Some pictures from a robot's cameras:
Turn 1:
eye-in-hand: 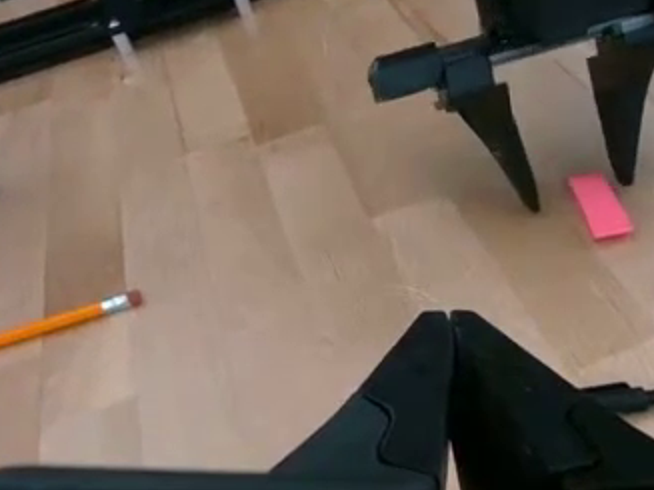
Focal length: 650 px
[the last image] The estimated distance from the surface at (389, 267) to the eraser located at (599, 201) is 4.6 inches.
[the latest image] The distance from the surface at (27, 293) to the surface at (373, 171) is 8.4 inches.
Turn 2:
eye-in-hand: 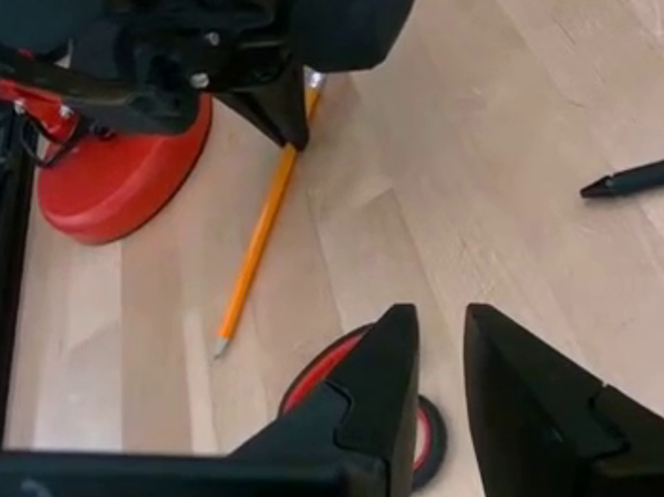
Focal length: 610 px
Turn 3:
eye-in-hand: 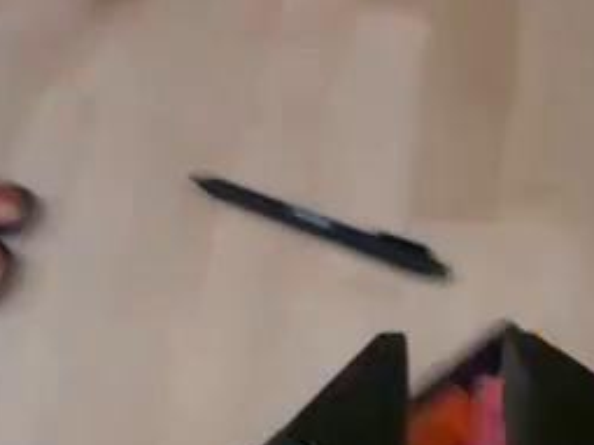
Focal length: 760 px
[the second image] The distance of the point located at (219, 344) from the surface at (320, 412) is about 10.5 inches.
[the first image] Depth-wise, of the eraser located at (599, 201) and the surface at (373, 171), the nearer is the eraser located at (599, 201).
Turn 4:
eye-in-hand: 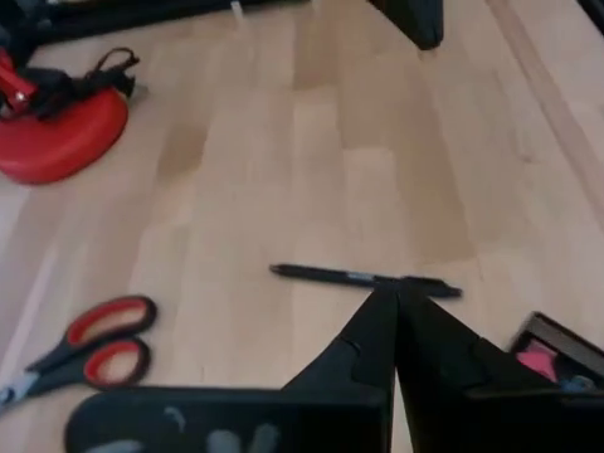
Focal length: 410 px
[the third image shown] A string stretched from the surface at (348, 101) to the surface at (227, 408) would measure 6.8 inches.
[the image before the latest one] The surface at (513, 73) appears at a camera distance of 15.1 inches.
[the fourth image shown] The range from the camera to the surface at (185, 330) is 12.6 inches.
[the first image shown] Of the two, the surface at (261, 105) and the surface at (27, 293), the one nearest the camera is the surface at (27, 293).
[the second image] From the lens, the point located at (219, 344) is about 12.8 inches away.
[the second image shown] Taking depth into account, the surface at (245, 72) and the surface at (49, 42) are 3.8 inches apart.
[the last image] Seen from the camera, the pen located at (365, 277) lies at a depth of 11.8 inches.
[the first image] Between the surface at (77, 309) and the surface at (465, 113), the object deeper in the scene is the surface at (77, 309).
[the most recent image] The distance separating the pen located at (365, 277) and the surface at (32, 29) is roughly 25.0 inches.
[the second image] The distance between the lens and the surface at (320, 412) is 2.6 inches.
